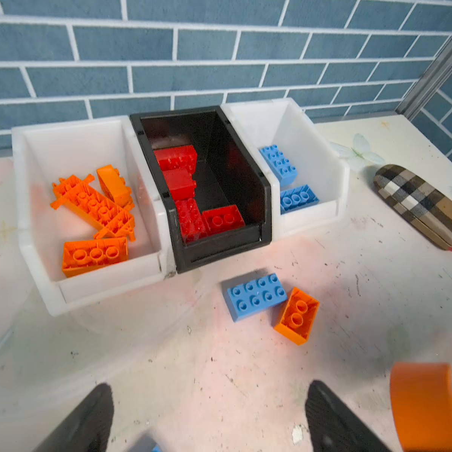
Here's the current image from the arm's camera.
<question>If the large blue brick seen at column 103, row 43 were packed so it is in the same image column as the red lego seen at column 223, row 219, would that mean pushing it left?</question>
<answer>No</answer>
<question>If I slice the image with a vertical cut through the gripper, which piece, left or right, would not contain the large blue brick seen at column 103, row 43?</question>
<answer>Right</answer>
